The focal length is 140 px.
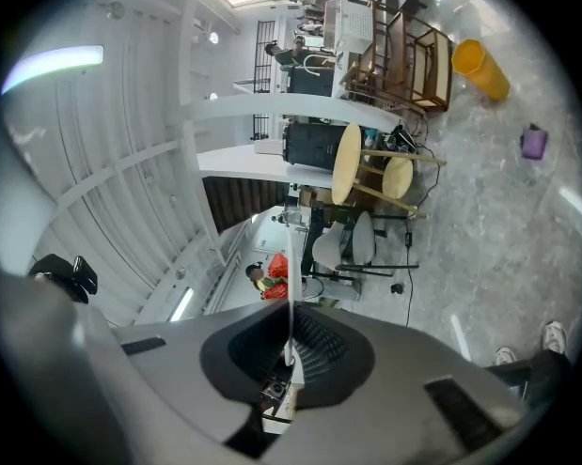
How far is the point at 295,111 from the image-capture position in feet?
3.655

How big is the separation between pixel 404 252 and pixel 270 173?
5.880 feet

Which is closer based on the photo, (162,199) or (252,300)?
(162,199)

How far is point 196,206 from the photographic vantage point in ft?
6.763

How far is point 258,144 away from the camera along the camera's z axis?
2648 millimetres

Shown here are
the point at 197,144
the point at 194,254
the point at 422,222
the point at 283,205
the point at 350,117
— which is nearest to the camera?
the point at 422,222

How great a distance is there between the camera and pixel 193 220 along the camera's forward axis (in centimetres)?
226.3

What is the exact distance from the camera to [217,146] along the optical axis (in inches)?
212.26

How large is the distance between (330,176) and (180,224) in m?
2.467

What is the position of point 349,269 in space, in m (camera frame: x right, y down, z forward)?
(0.450, 0.285, 1.039)

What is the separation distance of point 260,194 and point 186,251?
2.055m

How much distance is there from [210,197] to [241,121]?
519.7 centimetres

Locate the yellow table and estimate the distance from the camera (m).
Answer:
(346,164), 0.821 m

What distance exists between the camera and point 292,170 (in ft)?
6.513

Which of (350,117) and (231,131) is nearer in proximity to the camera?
(350,117)

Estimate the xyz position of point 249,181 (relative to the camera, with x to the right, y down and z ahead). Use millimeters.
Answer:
(-900, -1102, 2911)

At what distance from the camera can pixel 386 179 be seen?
3.305ft

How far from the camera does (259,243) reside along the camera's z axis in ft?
15.027

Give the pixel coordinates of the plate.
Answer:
(290, 245)
